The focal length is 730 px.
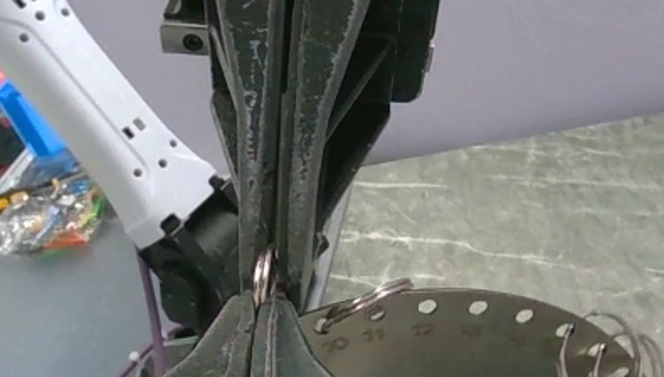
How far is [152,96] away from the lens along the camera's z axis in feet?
2.637

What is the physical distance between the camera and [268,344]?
112mm

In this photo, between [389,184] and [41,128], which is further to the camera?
[41,128]

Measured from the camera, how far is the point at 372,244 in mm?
661

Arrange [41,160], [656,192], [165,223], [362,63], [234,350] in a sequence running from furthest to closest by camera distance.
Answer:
1. [41,160]
2. [656,192]
3. [165,223]
4. [362,63]
5. [234,350]

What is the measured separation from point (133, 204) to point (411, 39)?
31.7cm

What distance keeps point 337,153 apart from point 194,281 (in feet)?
1.007

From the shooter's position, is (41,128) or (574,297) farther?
(41,128)

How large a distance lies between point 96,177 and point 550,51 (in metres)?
0.440

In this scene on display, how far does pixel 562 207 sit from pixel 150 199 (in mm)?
345

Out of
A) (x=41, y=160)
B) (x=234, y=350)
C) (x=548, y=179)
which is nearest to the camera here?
(x=234, y=350)

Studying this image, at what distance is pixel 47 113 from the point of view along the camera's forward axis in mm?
466

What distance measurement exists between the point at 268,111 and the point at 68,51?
353 millimetres

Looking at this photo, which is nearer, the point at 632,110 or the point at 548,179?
the point at 548,179

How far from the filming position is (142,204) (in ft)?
1.546

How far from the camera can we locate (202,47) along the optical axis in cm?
21.3

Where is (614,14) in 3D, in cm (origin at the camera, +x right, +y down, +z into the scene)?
(25.1, -15.5, 67.2)

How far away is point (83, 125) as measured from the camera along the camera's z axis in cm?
46.3

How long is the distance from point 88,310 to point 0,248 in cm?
22.4

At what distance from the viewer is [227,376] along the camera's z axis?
9.7 centimetres

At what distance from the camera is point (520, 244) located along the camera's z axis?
598 mm

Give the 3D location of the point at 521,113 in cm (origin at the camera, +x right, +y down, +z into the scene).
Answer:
(18.7, -7.3, 73.8)

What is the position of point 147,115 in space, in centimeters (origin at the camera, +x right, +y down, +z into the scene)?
(-12.4, -4.9, 48.4)
